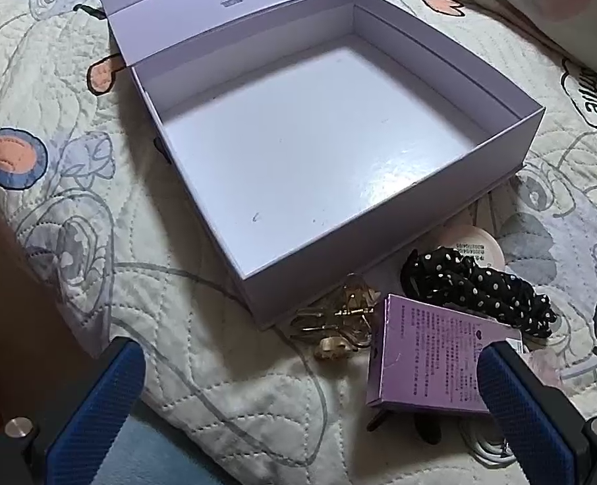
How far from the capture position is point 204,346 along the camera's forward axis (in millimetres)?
213

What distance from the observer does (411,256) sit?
238 millimetres

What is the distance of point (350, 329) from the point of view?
0.643 feet

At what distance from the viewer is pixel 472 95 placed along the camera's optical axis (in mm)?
277

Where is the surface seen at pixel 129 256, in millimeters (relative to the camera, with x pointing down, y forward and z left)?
(10, 238, 106)

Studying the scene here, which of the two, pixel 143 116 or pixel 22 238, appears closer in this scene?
pixel 22 238

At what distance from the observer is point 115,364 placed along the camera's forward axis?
0.094 meters

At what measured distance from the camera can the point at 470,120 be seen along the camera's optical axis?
0.291 meters

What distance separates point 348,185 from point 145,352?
0.549ft

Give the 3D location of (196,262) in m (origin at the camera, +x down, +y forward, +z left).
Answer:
(0.012, 0.239, 0.062)

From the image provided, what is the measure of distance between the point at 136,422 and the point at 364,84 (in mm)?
309

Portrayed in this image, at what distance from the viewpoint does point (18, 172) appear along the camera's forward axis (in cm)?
27.6

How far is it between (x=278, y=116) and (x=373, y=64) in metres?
0.107

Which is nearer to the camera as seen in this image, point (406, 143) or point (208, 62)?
point (406, 143)

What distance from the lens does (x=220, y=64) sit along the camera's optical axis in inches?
12.68

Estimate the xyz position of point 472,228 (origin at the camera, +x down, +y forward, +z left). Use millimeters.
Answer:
(-8, 236, -108)

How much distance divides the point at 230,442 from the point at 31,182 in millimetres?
248

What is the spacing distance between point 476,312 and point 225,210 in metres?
0.169

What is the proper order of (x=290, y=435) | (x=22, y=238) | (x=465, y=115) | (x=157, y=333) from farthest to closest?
(x=465, y=115), (x=22, y=238), (x=157, y=333), (x=290, y=435)

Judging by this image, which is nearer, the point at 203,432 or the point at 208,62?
the point at 203,432

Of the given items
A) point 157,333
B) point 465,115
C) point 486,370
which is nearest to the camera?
point 486,370

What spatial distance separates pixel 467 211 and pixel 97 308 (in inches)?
9.78

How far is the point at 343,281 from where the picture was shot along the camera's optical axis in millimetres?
233
